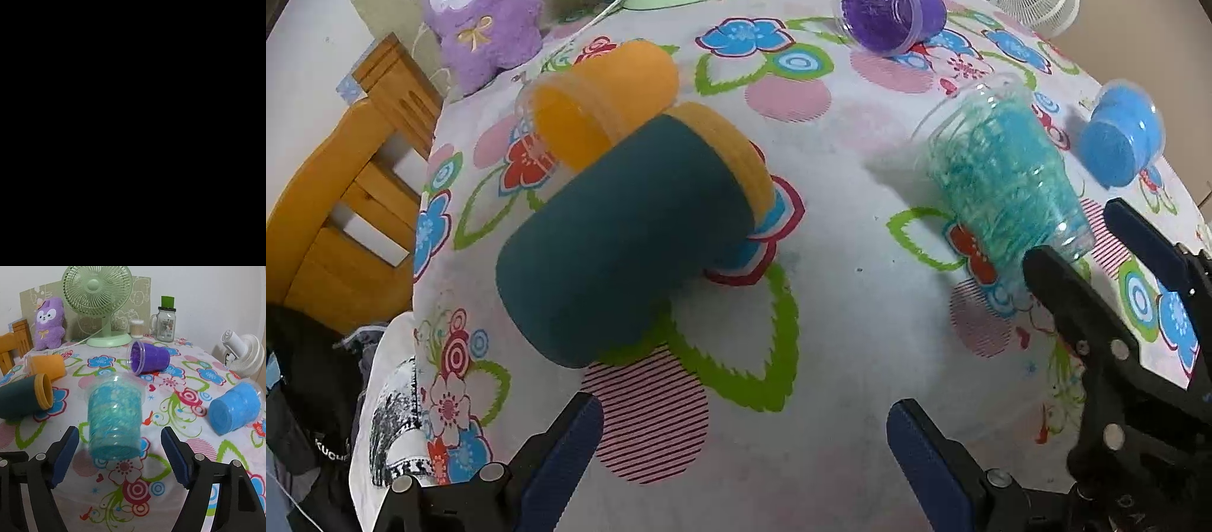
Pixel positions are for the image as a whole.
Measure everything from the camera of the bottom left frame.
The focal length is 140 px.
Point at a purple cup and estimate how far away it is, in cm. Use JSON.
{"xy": [149, 358], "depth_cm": 26.6}
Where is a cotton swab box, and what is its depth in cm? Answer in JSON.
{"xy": [136, 328], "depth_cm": 53.1}
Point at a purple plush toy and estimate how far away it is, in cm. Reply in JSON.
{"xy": [49, 324], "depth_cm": 44.3}
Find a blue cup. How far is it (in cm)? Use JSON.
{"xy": [236, 408], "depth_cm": 13.6}
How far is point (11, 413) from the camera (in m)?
0.177
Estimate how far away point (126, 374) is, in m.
0.304
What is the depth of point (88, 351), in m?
0.437
